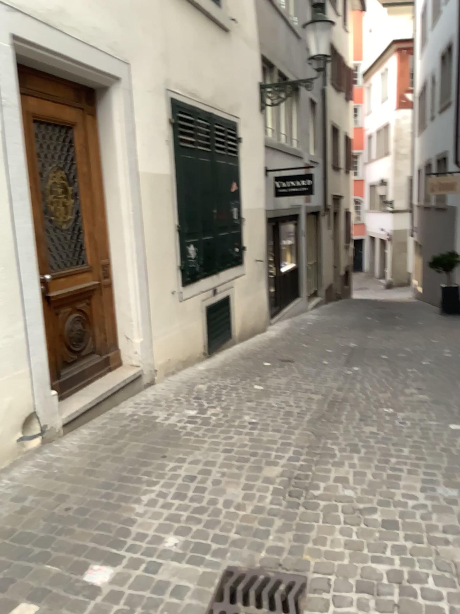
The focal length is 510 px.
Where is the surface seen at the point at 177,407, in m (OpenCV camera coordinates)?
(-0.47, 0.89, 4.39)

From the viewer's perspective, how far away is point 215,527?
261cm

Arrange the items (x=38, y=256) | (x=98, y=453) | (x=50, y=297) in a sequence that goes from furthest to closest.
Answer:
(x=50, y=297), (x=38, y=256), (x=98, y=453)

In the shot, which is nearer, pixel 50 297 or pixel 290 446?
pixel 290 446

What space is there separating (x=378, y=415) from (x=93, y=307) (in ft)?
8.65

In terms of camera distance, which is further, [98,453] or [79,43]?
[79,43]

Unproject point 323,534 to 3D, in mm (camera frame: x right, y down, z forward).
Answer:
(457, 1132, 2496)

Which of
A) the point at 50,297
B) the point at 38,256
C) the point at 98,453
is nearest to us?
the point at 98,453

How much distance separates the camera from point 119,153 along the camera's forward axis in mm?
4613

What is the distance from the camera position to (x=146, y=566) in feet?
7.66

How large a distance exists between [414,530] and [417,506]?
0.23 meters

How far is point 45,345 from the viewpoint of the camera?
3.92m

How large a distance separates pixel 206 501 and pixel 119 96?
3.53 meters

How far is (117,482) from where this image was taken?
3.07 metres

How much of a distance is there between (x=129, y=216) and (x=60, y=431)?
204 cm

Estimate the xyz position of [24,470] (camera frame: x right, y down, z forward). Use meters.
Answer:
(-1.32, 1.05, 3.22)

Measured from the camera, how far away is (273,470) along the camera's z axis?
319cm

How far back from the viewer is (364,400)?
449cm

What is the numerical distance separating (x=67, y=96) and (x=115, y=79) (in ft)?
1.60

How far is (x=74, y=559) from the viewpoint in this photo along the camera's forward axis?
2.38 m

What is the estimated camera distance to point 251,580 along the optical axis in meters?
2.24

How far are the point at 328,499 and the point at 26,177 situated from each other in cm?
276
